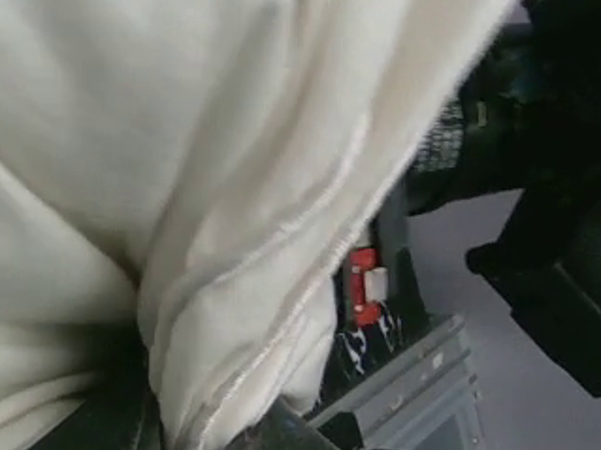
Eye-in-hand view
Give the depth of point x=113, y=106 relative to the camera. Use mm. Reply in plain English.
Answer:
I'd estimate 113 mm.
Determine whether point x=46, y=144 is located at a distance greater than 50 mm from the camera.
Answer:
yes
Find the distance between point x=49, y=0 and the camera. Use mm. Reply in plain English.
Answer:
Its depth is about 110 mm.
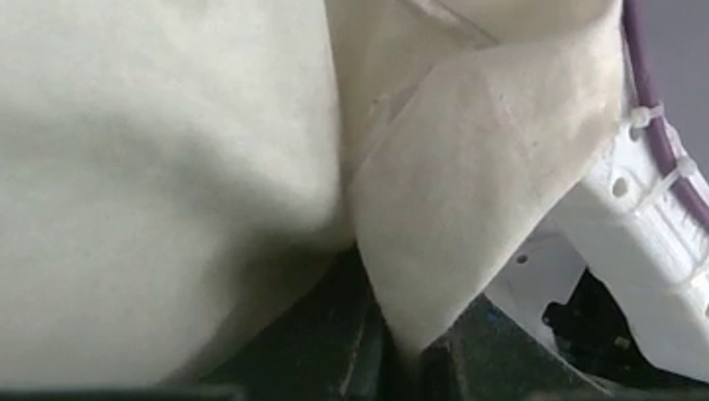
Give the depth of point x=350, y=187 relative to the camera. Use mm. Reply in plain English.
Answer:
I'd estimate 115 mm.
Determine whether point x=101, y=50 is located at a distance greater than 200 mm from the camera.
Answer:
no
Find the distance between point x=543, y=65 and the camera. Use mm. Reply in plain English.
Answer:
Its depth is about 108 mm.
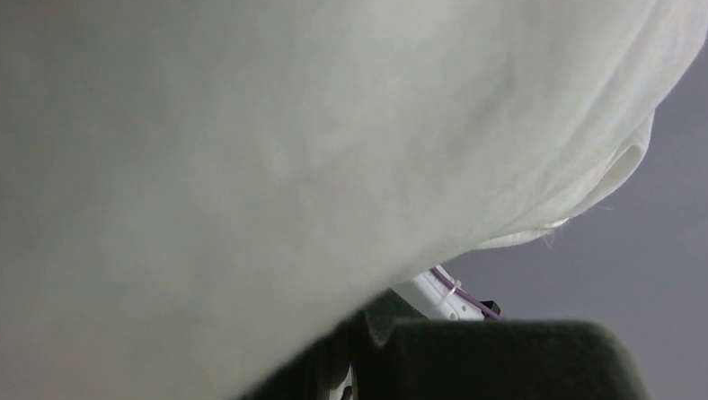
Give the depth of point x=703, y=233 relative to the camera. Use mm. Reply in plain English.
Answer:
I'd estimate 621 mm.
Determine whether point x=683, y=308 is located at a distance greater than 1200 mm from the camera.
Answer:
no
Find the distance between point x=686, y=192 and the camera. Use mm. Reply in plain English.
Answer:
Its depth is about 621 mm.
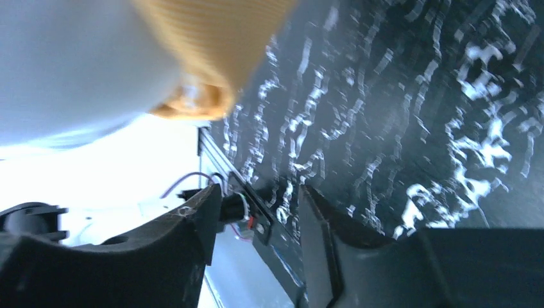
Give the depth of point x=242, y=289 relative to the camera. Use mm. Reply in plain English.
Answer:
I'd estimate 728 mm.
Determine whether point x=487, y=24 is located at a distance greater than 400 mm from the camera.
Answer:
no
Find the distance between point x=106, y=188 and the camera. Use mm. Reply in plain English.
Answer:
Its depth is about 767 mm.
